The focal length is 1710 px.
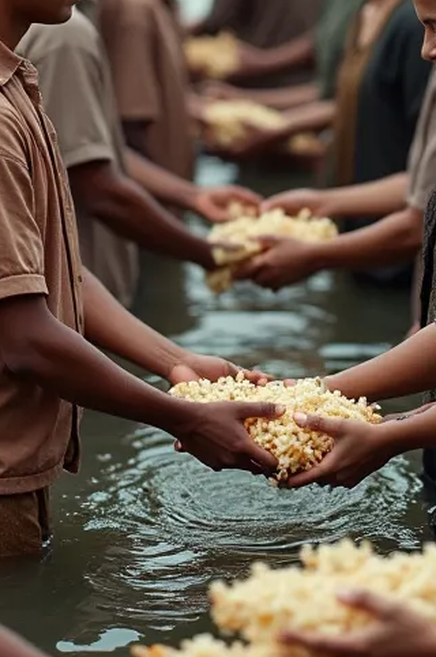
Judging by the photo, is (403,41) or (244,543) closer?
(244,543)

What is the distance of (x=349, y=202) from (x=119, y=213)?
1.22m

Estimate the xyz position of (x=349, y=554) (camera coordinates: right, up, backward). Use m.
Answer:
(0.22, -0.38, -2.92)

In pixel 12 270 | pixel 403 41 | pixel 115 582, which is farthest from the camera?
pixel 403 41

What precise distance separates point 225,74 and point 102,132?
6.24 m

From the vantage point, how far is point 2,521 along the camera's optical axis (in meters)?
4.87

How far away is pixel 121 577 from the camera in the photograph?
5398 millimetres

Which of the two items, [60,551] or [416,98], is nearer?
[60,551]

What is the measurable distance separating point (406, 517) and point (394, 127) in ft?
10.7

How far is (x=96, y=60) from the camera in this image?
6855 mm

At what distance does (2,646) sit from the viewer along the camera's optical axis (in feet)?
8.81

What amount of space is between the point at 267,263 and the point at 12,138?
9.51 ft

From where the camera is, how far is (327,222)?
7.29 meters

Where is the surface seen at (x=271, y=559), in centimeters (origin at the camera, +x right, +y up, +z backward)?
(17, -73, -551)

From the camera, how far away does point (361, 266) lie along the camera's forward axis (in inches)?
281

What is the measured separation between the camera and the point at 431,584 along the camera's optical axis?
286 centimetres

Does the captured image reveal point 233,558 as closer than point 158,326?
Yes

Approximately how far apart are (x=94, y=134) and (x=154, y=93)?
2145 millimetres

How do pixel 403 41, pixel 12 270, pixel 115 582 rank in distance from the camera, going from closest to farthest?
pixel 12 270, pixel 115 582, pixel 403 41

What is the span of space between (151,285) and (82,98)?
3316mm

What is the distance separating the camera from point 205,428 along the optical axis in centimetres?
488

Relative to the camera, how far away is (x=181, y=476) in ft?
21.2

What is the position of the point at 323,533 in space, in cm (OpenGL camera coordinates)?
(35, -68, -576)
